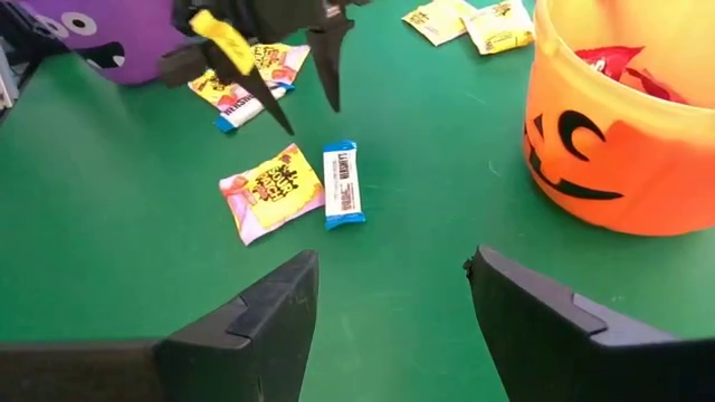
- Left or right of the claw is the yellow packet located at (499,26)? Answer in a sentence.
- To reach the yellow packet located at (499,26), the hand has to go right.
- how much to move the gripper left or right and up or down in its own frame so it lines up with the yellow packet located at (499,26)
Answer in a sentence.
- The in-plane displacement from the gripper axis to the yellow packet located at (499,26) amounts to 14.5 cm to the right and 9.8 cm up.
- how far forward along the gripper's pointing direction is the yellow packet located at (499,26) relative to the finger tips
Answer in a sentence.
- The yellow packet located at (499,26) lies ahead of the gripper tips, along the gripper axis, by 36.1 cm.
